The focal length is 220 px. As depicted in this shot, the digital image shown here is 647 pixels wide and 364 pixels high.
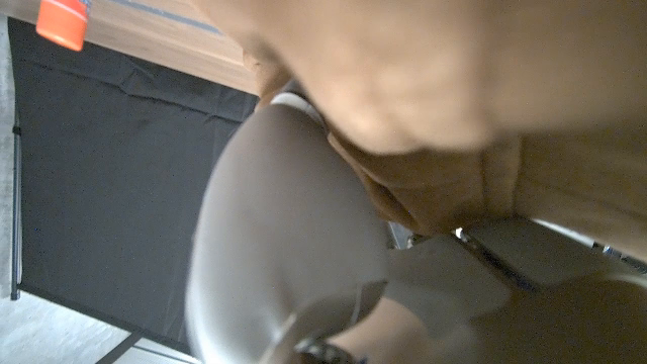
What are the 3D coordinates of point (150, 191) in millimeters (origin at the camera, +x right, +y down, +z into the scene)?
(-582, -4, 747)

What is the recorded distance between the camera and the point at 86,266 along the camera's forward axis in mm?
815

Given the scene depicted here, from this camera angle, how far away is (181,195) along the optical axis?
739 mm

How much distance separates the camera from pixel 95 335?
1.286 m

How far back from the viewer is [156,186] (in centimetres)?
74.1

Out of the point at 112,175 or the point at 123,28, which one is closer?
the point at 123,28

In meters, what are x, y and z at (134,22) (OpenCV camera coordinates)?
(-0.359, -0.296, 0.424)

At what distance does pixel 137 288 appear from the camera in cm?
80.8

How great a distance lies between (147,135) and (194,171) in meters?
0.178

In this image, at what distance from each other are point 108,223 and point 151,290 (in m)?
0.259

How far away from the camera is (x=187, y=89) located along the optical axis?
0.669 m

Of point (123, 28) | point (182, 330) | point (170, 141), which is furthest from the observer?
point (182, 330)

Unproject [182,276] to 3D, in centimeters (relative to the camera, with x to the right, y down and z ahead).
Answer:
(-49.8, 26.9, 78.4)

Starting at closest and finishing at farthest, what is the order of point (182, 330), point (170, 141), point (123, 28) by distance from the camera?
point (123, 28) → point (170, 141) → point (182, 330)

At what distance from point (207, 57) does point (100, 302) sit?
36.89 inches

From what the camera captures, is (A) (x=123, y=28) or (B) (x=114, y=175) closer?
(A) (x=123, y=28)

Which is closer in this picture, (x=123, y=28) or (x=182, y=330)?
(x=123, y=28)

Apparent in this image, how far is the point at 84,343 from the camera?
48.56 inches

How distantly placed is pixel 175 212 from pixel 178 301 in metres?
0.300

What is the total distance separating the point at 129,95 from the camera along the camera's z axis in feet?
2.262

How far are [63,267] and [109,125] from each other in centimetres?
53.8

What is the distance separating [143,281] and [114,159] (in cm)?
40.1

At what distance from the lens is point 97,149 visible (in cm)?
73.4
